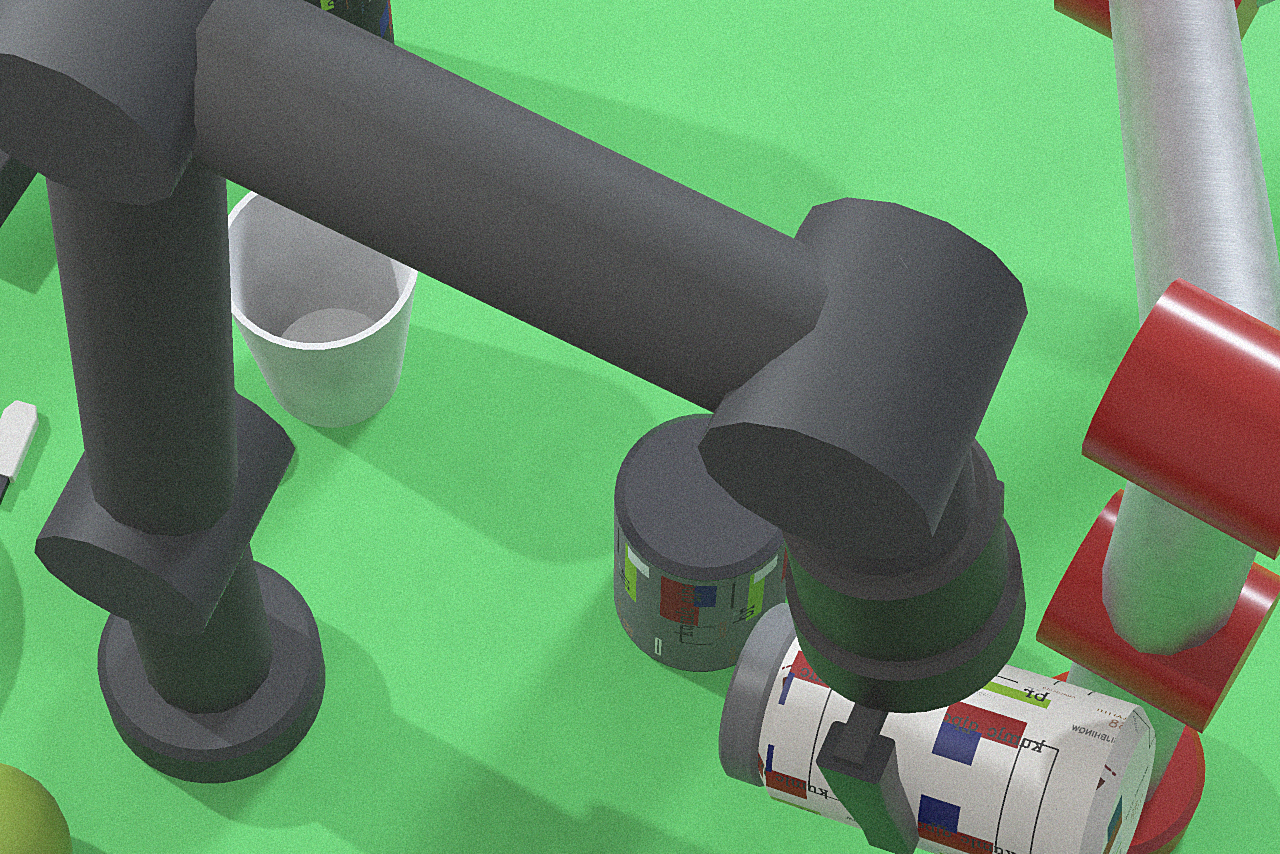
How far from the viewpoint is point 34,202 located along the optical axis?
5.263ft

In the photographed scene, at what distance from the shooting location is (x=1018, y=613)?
1.115 meters

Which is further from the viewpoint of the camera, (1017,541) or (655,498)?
(1017,541)

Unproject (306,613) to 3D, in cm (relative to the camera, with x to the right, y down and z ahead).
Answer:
(-14.0, 7.8, 148.5)

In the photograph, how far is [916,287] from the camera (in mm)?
988

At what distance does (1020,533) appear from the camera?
1.540 metres

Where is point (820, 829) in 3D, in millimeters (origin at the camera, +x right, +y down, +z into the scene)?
(76, 169, 1482)

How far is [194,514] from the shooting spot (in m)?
1.282

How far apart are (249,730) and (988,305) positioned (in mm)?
553

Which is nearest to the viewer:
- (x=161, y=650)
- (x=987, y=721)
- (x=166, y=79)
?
(x=166, y=79)

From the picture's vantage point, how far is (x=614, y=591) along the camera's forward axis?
150.8 centimetres

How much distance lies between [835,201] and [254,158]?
0.545 feet

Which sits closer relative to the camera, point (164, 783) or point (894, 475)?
point (894, 475)

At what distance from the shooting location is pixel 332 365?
147.9 cm

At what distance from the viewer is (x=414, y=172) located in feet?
3.207

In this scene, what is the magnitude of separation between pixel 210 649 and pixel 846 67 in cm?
43.8

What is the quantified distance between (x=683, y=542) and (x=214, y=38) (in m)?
0.489
